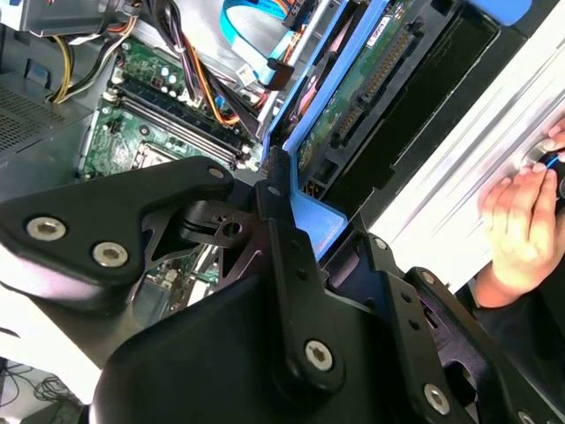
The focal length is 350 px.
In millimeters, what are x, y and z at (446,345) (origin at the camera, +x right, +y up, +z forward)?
(48, -40, 101)

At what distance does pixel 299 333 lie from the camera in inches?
2.59

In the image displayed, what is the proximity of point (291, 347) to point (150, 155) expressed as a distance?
1.218 feet

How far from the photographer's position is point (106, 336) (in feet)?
0.210

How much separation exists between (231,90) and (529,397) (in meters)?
0.292

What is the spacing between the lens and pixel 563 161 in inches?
14.25

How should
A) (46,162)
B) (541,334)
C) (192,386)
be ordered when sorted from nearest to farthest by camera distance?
(192,386), (46,162), (541,334)

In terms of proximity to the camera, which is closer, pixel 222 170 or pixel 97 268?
pixel 97 268

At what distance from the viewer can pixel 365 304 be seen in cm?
10.2

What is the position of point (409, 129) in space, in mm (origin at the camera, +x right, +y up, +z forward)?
(44, 28, 120)

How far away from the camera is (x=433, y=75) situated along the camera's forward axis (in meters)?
0.111

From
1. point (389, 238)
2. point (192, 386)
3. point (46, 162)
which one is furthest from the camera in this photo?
point (389, 238)

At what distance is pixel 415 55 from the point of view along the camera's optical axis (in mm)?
110

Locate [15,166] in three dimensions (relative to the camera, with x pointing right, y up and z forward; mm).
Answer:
(-218, 35, 283)

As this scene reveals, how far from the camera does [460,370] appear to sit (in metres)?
0.099

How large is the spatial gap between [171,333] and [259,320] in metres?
0.019

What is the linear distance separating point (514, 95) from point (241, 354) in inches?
16.68

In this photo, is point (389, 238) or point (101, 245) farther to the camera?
point (389, 238)

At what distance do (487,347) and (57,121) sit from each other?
388mm

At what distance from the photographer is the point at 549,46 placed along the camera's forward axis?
13.58 inches

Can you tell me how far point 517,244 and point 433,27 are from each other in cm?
37.5

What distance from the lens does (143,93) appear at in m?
0.356
